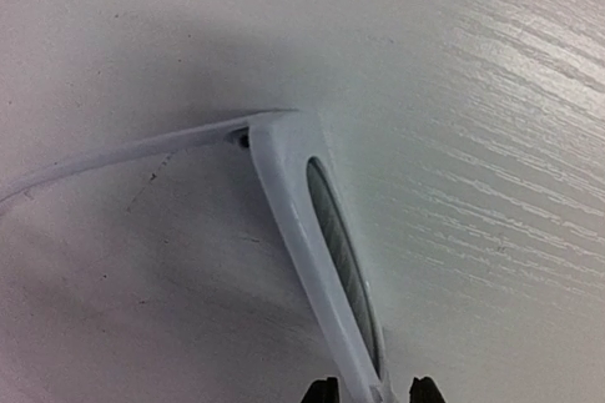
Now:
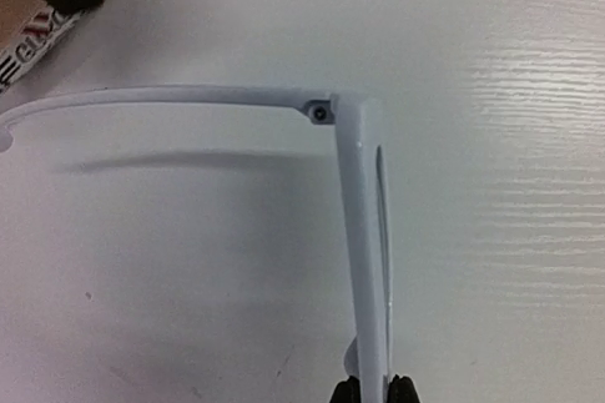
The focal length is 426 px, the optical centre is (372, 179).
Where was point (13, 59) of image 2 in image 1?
out of view
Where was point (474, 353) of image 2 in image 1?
[506, 233]
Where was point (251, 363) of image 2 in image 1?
[113, 153]
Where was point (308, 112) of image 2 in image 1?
moved
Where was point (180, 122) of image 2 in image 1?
out of view
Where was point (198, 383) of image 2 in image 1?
[33, 177]
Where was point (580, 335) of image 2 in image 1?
out of view
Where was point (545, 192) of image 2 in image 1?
out of view
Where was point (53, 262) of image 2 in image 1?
out of view
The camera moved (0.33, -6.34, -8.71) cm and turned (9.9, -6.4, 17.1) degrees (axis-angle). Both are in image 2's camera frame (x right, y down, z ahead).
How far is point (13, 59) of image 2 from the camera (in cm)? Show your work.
Same point in image 1: out of view, so can't triangulate
Depth ≈ 15.5 cm
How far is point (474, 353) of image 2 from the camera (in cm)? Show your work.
Same point in image 1: (506, 233)
Lens distortion: too large to triangulate
Depth ≈ 18.7 cm
